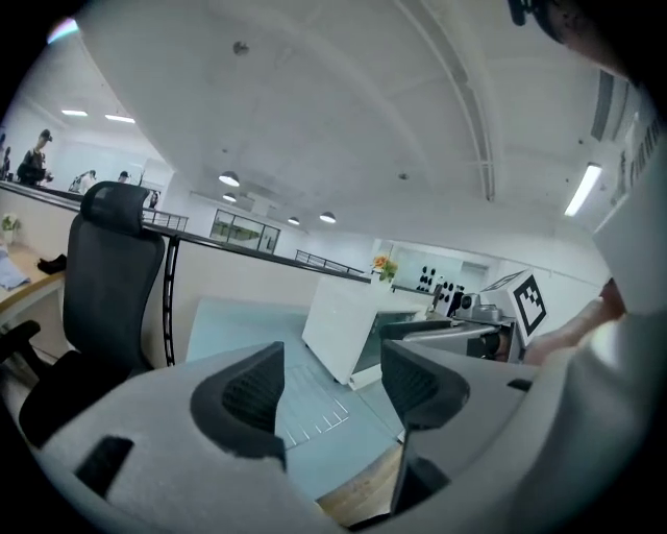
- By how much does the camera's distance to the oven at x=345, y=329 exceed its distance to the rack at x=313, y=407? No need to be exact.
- 123 millimetres
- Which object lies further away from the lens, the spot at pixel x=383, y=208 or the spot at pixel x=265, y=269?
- the spot at pixel x=383, y=208
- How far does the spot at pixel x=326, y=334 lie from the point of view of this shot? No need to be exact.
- 470 millimetres
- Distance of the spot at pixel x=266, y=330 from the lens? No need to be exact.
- 559 millimetres
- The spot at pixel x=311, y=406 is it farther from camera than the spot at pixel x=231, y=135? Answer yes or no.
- no
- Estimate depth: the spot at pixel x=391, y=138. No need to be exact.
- 2326 millimetres
